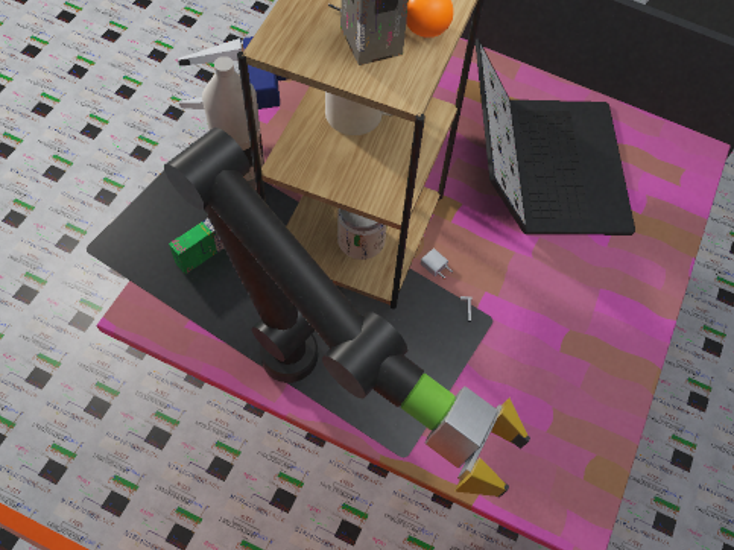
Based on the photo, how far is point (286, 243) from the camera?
3.309 ft

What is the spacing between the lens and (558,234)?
1529mm

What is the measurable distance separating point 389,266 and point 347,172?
27.3 cm

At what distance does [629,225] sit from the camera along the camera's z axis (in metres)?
1.533

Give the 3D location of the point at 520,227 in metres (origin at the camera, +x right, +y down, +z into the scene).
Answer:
(0.286, -0.089, 1.502)

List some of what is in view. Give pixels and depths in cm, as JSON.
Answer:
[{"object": "laptop", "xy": [553, 161], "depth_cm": 159.5}]

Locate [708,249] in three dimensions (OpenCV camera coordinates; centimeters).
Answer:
(103.3, -7.4, 239.9)

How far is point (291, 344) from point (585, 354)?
52.5 cm

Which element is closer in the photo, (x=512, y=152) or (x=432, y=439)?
(x=432, y=439)

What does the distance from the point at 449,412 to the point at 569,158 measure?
2.618 ft

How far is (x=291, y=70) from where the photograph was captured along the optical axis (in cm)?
100.2

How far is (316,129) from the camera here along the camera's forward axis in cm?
128.4

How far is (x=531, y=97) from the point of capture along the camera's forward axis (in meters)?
1.686

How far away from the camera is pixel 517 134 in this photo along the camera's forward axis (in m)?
1.624

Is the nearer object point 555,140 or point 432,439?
point 432,439

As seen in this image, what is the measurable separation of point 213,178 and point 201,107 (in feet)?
1.648

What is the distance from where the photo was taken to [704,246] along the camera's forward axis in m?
2.403
